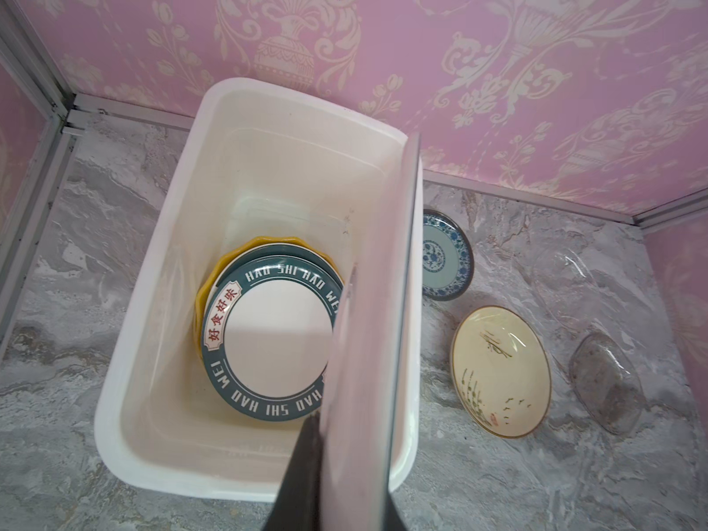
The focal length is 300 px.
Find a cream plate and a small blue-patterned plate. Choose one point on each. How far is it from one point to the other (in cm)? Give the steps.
Cream plate: at (498, 360), depth ≈ 48.5 cm
Small blue-patterned plate: at (448, 257), depth ≈ 52.2 cm
Offset across the image ≈ 17.1 cm
Depth offset = 52.2 - 48.5 = 3.7 cm
Total distance = sqrt(offset across the image^2 + depth offset^2) = sqrt(17.1^2 + 3.7^2) = 17.5 cm
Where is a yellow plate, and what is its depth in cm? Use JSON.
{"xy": [259, 240], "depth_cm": 37.7}
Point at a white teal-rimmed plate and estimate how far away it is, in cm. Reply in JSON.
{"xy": [265, 340], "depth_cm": 34.9}
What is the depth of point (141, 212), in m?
0.406
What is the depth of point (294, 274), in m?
0.378
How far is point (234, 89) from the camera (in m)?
0.291
